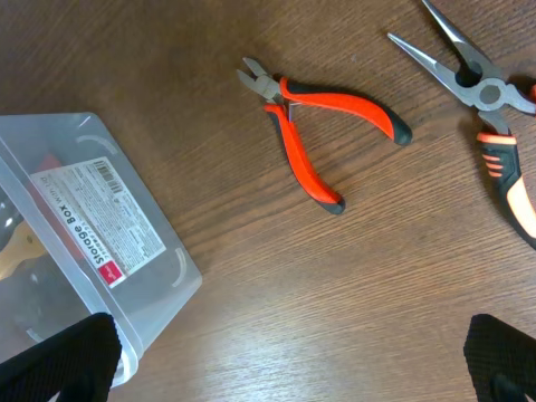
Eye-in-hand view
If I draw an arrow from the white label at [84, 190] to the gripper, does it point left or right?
Right
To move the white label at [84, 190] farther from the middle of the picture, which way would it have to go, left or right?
Left
